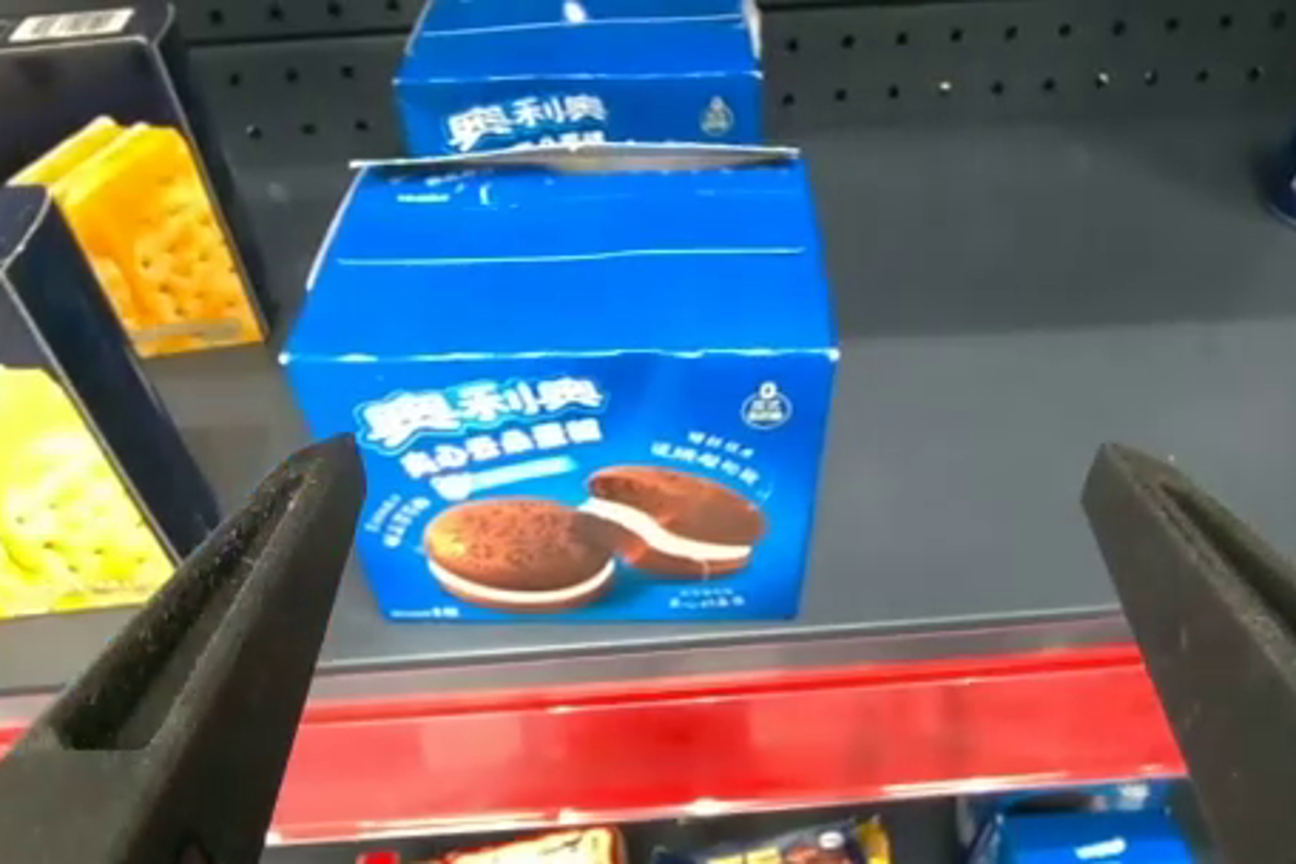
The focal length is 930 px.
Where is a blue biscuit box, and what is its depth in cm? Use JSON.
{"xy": [567, 353], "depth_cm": 17.9}
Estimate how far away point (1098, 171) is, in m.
0.385
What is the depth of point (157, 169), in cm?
27.6
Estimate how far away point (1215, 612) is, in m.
0.097
